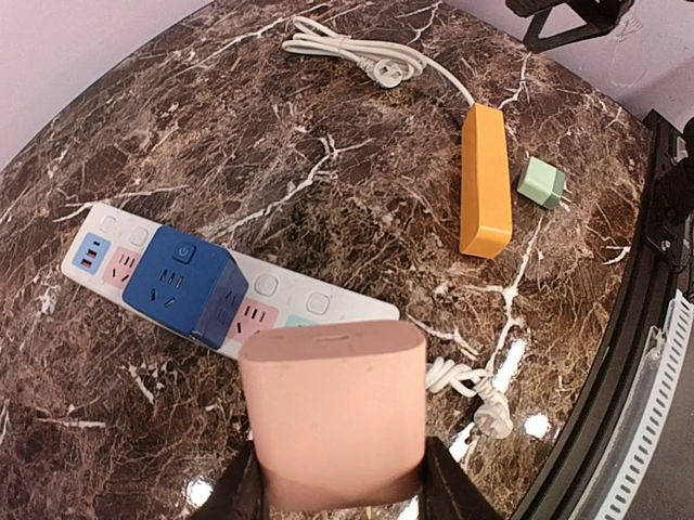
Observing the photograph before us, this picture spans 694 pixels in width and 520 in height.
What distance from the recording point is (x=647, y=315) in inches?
12.05

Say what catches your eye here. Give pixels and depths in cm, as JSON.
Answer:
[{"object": "pink plug", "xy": [331, 417], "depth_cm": 7.4}, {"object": "blue cube adapter", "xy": [184, 284], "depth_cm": 21.6}, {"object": "strip", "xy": [325, 310], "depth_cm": 27.4}]

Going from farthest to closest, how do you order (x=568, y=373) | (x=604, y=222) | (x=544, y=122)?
(x=544, y=122) → (x=604, y=222) → (x=568, y=373)

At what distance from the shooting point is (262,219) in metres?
0.336

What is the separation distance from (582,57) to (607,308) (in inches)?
17.96

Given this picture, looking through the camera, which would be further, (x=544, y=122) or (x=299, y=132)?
(x=544, y=122)

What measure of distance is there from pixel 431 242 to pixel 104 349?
1.030ft

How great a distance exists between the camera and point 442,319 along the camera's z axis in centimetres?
30.5

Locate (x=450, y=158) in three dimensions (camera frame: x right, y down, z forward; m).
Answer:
(0.118, -0.108, 0.370)

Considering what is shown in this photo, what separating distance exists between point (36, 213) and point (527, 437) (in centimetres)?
55.8

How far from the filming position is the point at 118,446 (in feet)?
0.828

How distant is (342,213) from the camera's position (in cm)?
34.0

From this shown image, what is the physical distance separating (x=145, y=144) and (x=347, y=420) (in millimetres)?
404

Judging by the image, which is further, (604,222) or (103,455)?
(604,222)

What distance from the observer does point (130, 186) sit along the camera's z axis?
13.71 inches

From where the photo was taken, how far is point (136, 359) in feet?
0.927

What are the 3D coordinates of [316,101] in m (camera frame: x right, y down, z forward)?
(-0.025, -0.181, 0.396)

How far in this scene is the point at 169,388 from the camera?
0.275 metres
